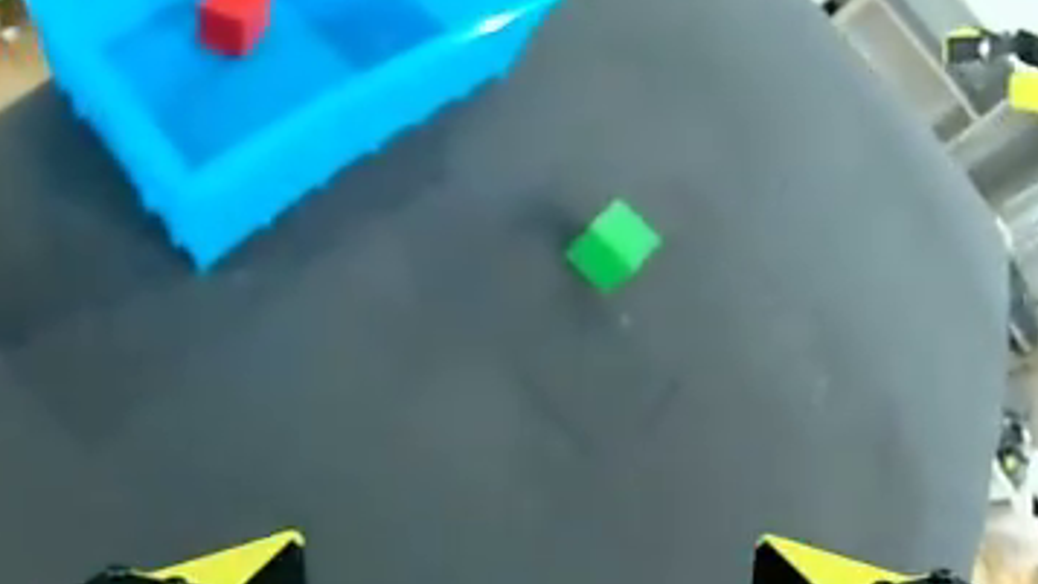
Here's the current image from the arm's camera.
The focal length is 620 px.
<question>Tell me how wide the green cube at (614, 245) is.
Options: 79 millimeters | 284 millimeters | 150 millimeters | 42 millimeters</question>
<answer>42 millimeters</answer>
<question>Estimate depth: the small red cube at (234, 13).
Options: 133 millimeters | 474 millimeters | 251 millimeters</question>
<answer>251 millimeters</answer>
